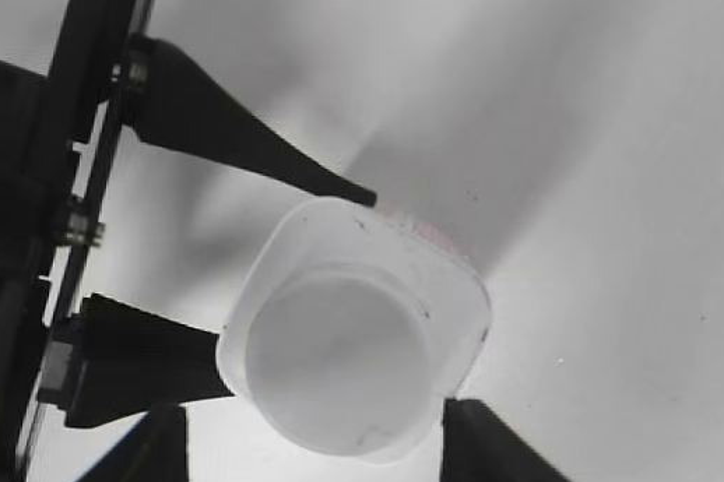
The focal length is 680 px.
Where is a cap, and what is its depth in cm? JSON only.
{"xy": [340, 355], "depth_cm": 13.7}
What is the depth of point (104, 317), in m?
0.194
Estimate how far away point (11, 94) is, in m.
0.149
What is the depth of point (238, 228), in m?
0.271
